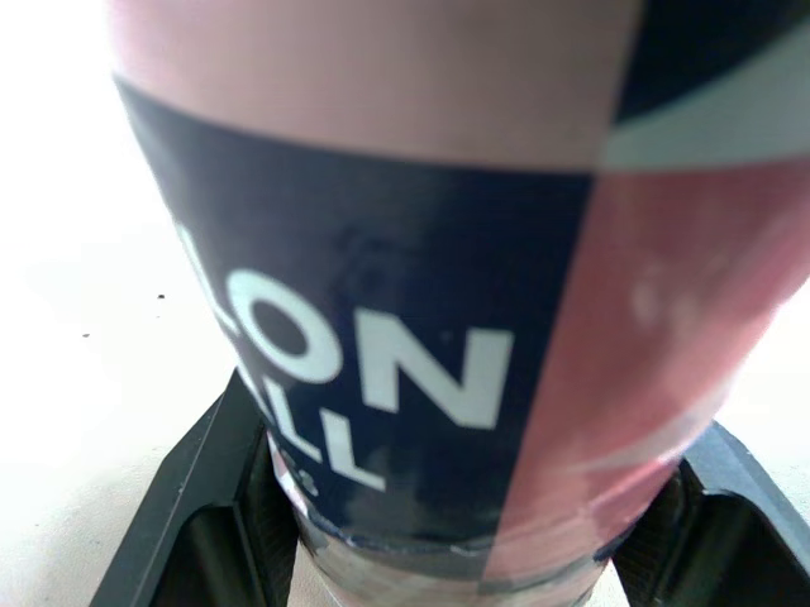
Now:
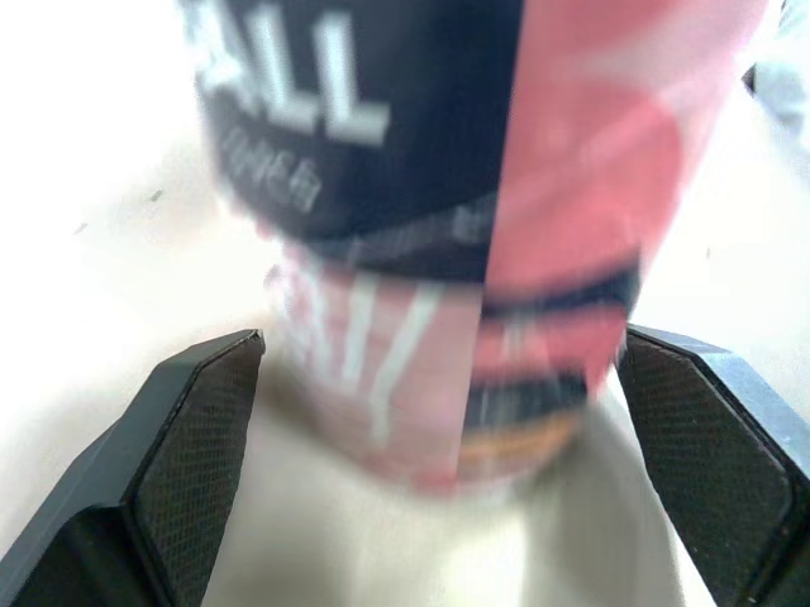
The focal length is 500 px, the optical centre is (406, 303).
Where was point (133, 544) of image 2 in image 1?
on the gripper
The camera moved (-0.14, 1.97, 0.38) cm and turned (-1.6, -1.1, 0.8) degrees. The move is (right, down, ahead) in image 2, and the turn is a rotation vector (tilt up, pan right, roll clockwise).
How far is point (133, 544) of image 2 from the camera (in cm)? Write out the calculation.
Match in image 1: it moves with the camera, so can't triangulate
Depth by eye ≈ 5.8 cm
